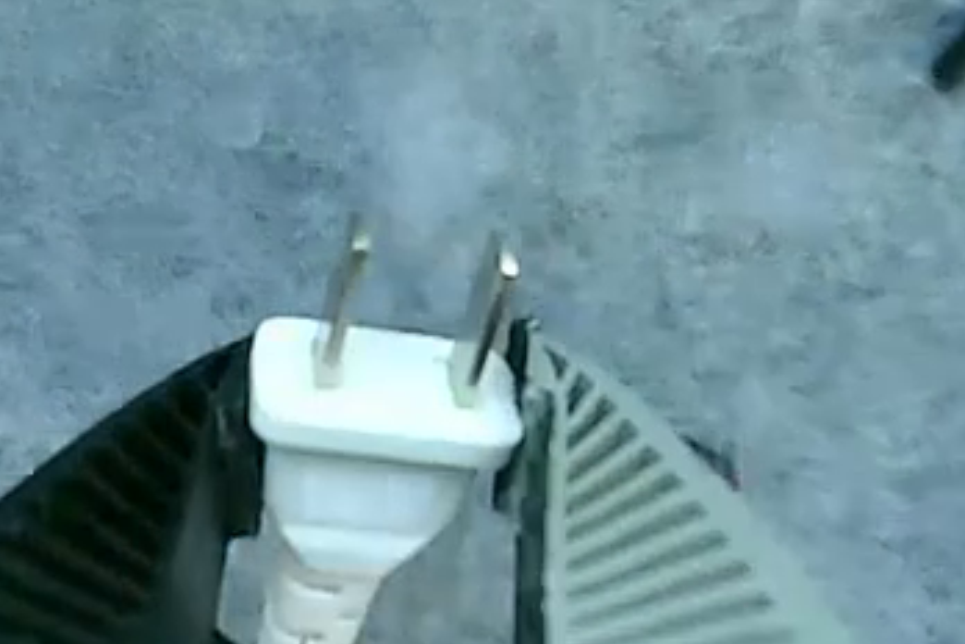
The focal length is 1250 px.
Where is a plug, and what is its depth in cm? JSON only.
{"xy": [378, 423], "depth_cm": 11.4}
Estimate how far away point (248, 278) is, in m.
0.16
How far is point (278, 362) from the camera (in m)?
0.12
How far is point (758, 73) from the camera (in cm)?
14.7
